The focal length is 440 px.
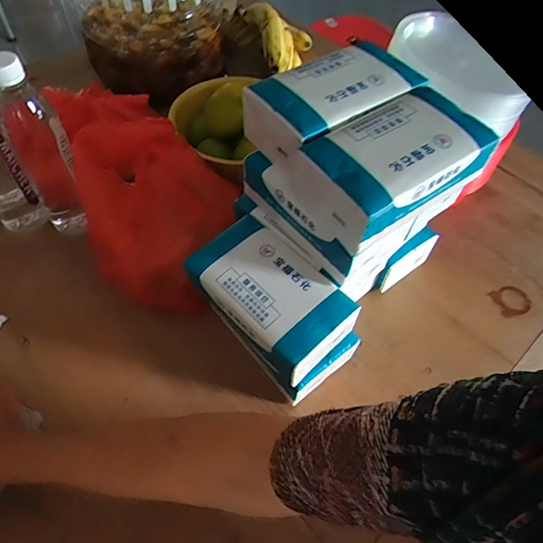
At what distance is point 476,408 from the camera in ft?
0.701

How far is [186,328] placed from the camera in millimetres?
487

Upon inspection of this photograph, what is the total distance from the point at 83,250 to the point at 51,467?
0.927 feet

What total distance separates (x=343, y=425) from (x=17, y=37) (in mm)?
2557

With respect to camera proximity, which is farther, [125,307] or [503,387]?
[125,307]

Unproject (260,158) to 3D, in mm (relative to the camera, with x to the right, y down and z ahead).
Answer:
(-10, -111, 427)

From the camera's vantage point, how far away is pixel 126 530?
15.40 inches

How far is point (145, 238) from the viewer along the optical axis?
0.474 meters

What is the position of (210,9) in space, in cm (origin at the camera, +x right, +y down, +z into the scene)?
(-9.3, -40.3, 67.1)

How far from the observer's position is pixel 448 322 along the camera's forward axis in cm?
54.1

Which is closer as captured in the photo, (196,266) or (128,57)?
(196,266)

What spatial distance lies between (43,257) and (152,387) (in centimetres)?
23.0

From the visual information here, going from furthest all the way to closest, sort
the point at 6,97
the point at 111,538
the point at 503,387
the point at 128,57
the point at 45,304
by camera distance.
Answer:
1. the point at 128,57
2. the point at 45,304
3. the point at 6,97
4. the point at 111,538
5. the point at 503,387

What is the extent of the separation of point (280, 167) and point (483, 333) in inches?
13.19

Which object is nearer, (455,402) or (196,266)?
(455,402)

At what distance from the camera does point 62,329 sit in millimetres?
499

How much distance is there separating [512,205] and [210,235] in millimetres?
479

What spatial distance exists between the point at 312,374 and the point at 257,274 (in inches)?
4.54

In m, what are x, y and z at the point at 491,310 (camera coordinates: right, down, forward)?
(0.281, 0.049, 0.556)

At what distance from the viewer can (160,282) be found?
482 millimetres

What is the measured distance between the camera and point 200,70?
74.2 centimetres

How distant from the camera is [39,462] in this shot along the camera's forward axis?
34.4 cm

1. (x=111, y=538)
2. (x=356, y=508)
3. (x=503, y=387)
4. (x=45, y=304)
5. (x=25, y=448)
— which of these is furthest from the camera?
(x=45, y=304)
